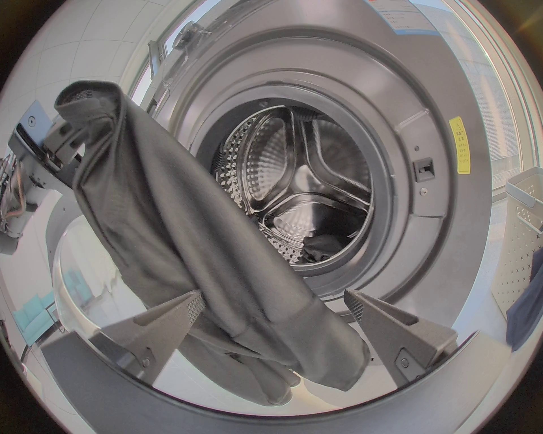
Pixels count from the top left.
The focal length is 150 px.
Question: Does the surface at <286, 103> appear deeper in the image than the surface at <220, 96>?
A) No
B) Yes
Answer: A

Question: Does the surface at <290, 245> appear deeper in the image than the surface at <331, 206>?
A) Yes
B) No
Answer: A

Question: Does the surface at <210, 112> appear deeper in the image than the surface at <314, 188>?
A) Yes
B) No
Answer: B

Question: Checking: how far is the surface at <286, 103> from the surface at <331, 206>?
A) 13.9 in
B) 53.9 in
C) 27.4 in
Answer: A

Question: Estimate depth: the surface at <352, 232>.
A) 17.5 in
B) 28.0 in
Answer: A

